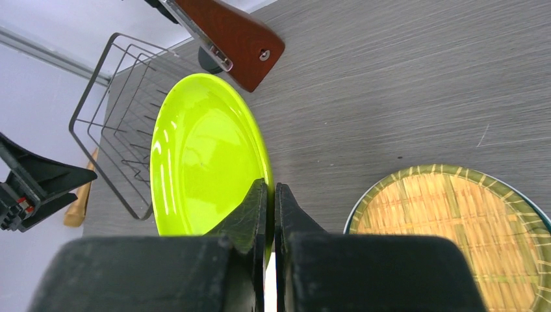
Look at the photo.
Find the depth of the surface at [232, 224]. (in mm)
88 millimeters.
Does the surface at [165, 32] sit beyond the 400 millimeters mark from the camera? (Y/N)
Y.
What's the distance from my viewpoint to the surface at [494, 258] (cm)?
26.2 centimeters.
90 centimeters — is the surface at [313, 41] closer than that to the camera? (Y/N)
Y.
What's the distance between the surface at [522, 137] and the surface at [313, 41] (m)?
0.314 meters.
